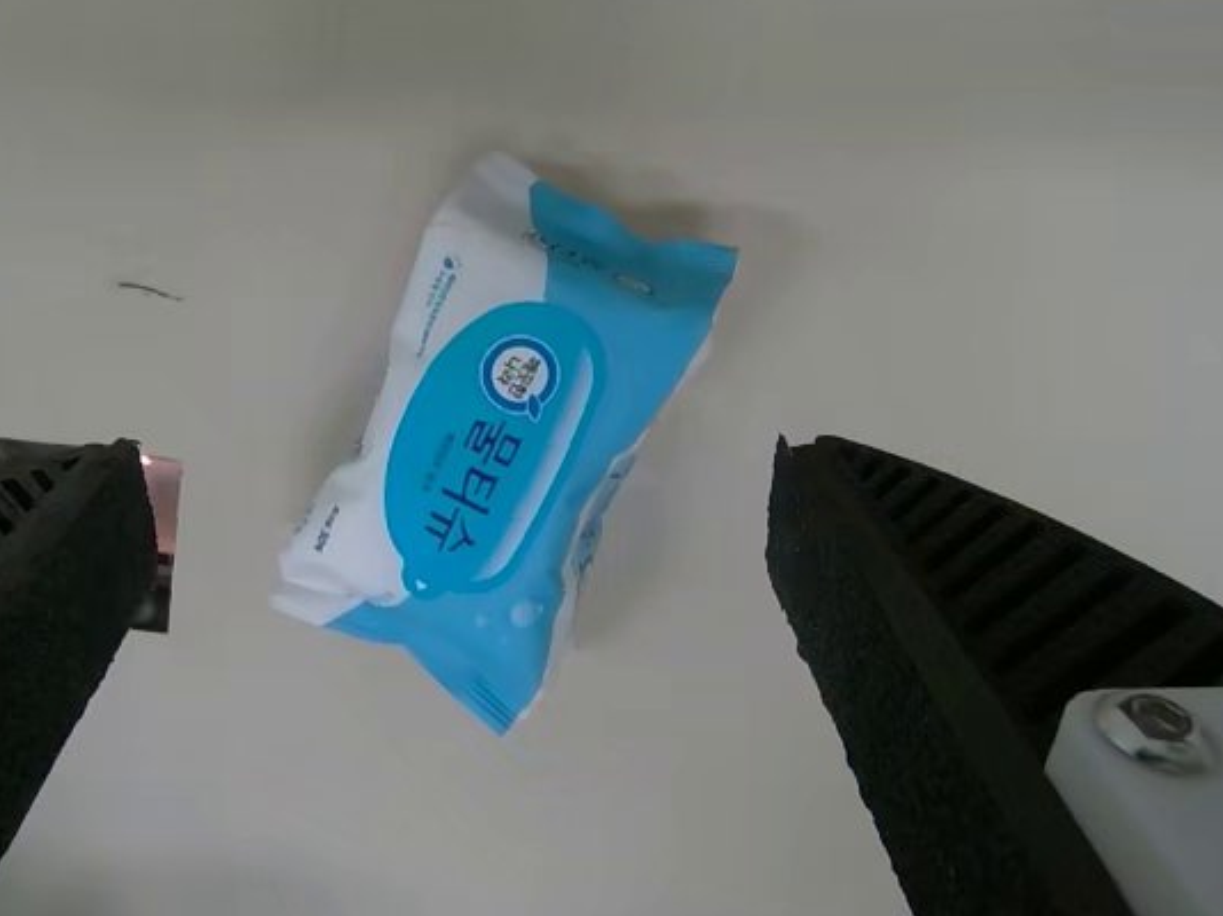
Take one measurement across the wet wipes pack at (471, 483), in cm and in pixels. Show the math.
True span ≈ 13.4 cm
Opposite edges: (394, 642), (604, 212)
Span in pixels = √((604 - 394)² + (642 - 212)²) = 479 px
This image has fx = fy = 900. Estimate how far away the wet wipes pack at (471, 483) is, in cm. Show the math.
Depth = focal length · true span / span in pixels = 900 · 13.4 / 479 = 25.2 cm
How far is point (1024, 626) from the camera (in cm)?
7.7
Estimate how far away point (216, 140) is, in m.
0.291
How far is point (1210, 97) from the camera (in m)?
0.255
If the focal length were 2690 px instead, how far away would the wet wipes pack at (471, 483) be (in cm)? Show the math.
Depth = focal length · true span / span in pixels = 2690 · 13.4 / 479 = 75.3 cm
